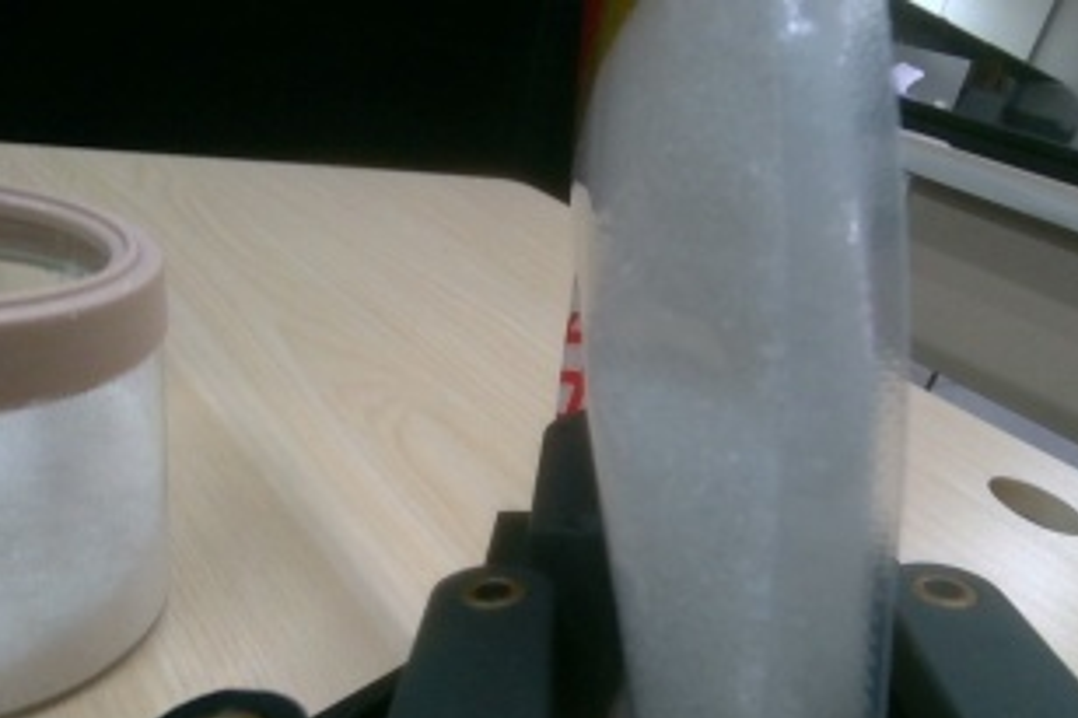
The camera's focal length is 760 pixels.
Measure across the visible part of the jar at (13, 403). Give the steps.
Real size ≈ 11.1 cm
Opposite edges: (13, 709), (14, 194)
Size in pixels = √((14 − 13)² + (709 − 194)²) = 515 px
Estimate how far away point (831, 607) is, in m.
0.063
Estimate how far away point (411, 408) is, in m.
0.319
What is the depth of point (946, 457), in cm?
40.9
